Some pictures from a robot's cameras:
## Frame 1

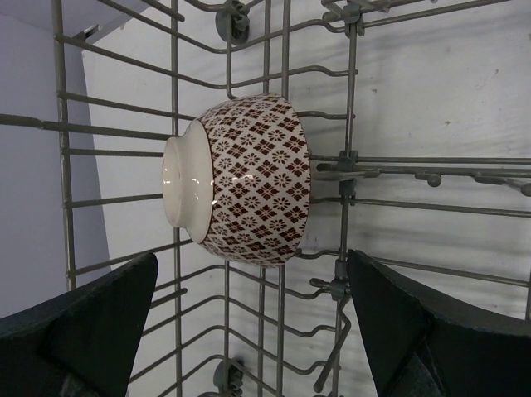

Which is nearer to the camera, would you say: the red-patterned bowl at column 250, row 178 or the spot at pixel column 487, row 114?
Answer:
the red-patterned bowl at column 250, row 178
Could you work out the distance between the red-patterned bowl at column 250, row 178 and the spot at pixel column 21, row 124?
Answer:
10.7cm
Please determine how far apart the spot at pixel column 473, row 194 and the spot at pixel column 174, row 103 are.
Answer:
21.6cm
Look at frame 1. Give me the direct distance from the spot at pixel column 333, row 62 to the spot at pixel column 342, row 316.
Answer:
19.6cm
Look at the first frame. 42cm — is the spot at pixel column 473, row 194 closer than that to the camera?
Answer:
yes
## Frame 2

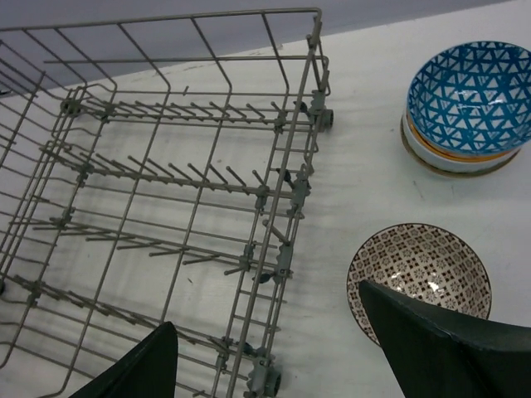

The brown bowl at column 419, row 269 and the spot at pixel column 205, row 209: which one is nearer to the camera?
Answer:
the brown bowl at column 419, row 269
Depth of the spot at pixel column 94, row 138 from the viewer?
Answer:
49.0cm
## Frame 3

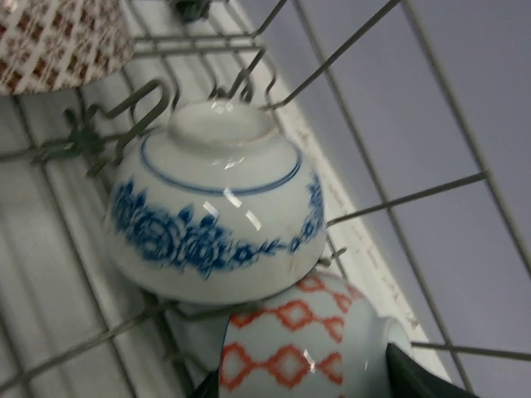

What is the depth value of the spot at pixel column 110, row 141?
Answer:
17.4cm
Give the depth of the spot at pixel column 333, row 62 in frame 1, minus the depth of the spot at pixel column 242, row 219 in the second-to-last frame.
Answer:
-13.4cm
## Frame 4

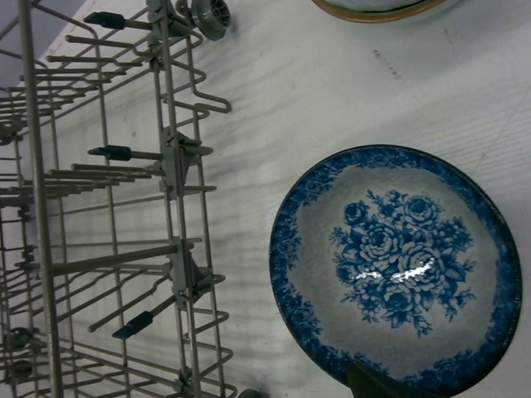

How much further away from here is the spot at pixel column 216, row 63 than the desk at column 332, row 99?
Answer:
5.0cm
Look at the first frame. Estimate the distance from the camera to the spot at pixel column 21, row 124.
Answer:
14.5cm
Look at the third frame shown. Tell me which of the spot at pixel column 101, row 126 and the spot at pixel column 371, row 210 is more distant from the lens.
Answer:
the spot at pixel column 371, row 210
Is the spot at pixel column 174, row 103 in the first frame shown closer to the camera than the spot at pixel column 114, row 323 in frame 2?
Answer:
yes
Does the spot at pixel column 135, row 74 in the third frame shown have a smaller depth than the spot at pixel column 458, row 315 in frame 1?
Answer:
no
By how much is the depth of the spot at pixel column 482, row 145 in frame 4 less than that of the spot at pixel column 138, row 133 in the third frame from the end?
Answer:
31.2cm
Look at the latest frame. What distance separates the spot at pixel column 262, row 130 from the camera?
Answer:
23.6cm
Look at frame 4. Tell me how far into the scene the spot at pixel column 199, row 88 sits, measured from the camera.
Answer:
26.6cm
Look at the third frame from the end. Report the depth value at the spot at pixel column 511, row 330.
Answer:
7.3cm
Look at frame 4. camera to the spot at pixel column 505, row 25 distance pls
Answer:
15.2cm
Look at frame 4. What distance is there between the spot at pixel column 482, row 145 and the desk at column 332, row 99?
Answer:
8.8cm
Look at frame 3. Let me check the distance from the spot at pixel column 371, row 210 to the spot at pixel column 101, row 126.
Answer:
22.2cm
